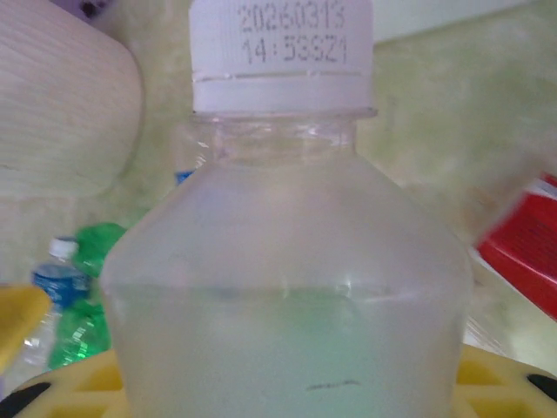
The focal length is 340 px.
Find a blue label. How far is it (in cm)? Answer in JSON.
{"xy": [64, 291], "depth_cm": 41.8}
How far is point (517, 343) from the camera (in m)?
0.210
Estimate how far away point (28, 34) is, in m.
0.311
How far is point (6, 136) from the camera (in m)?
0.306
